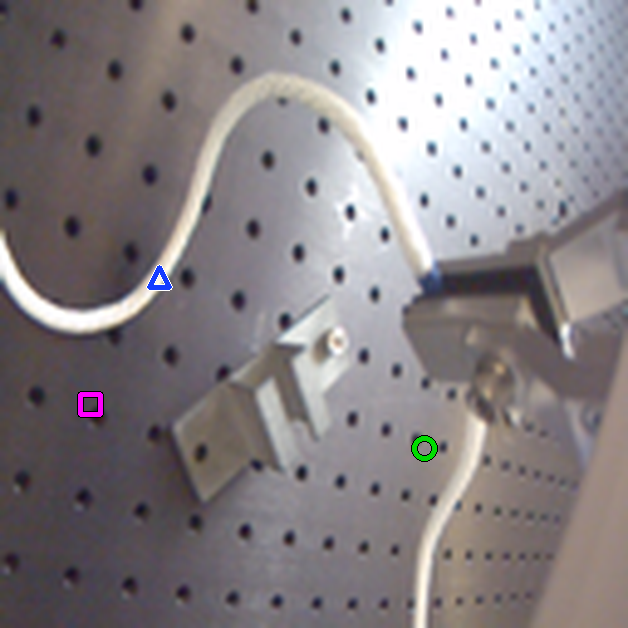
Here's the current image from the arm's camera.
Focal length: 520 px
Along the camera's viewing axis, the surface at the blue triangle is 18.7 cm out.
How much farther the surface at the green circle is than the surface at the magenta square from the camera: 10.8 cm.
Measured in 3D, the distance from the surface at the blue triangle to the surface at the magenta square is 4.5 cm.
